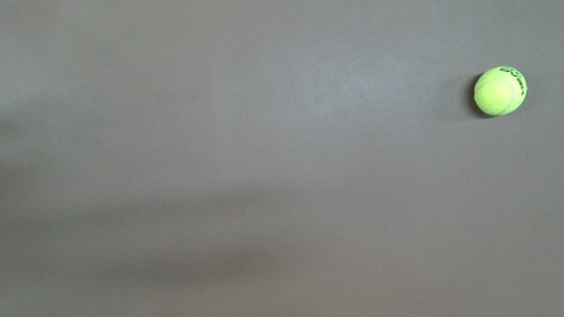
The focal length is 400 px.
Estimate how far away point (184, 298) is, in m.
0.664
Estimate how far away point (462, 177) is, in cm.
62.8
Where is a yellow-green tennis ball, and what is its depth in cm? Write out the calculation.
Position in the image: (500, 90)
Edge pixels: (483, 74), (517, 107)
Apparent size = √((517 - 483)² + (107 - 74)²) = 47 px
Real size ≈ 6.7 cm
Distance = focal length · real size / apparent size = 400 · 6.7 / 47 = 57.0 cm
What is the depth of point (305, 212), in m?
0.638
